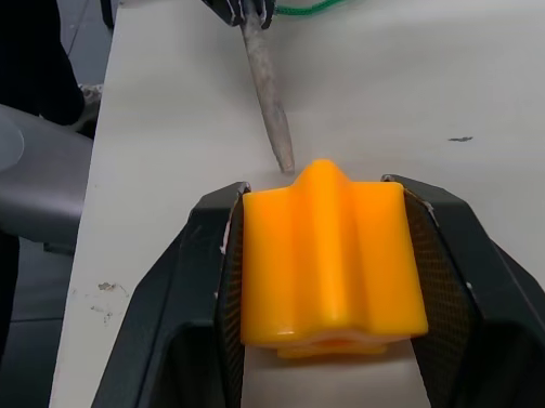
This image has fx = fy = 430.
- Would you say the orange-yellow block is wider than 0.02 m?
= yep
